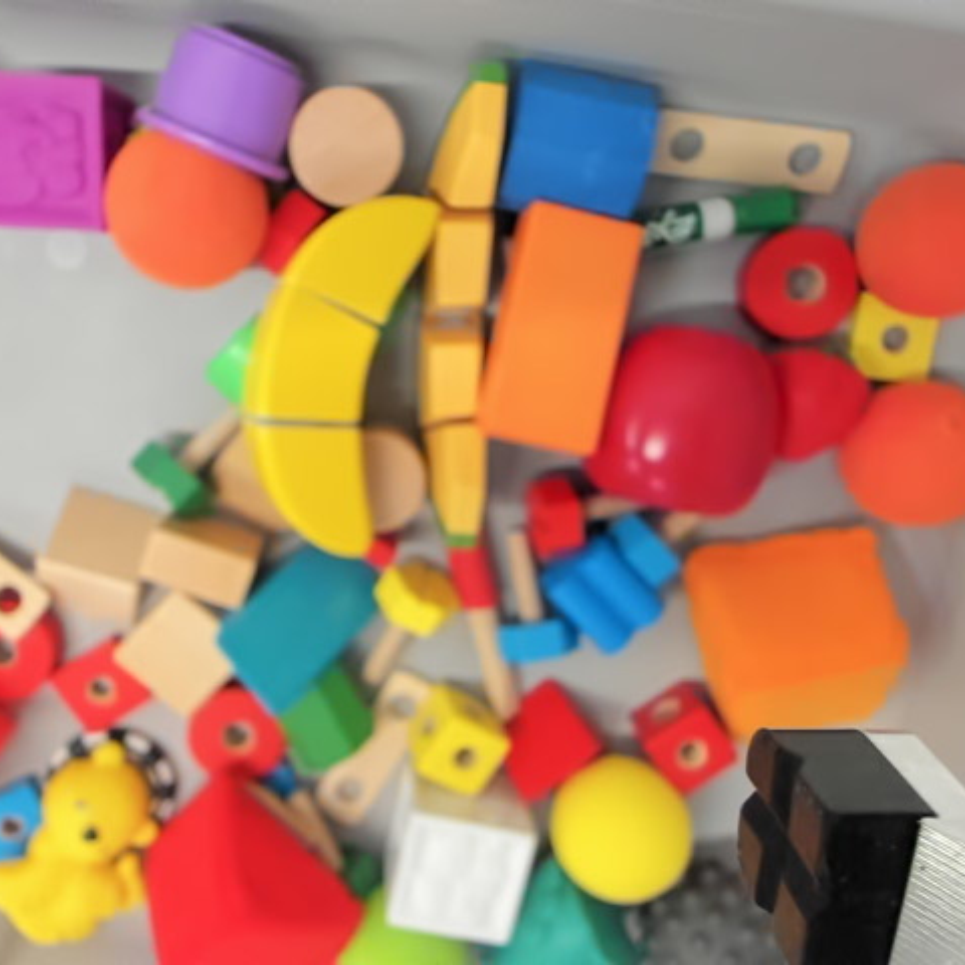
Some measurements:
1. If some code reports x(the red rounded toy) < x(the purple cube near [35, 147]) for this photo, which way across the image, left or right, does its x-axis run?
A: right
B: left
B: left
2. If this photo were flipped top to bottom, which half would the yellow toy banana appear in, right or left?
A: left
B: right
A: left
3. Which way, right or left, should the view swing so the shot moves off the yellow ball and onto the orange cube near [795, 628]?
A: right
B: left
A: right
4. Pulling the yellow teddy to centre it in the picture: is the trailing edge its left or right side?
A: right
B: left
B: left
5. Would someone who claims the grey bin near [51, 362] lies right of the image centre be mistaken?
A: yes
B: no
A: yes
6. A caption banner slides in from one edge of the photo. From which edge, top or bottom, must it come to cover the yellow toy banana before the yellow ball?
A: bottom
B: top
B: top
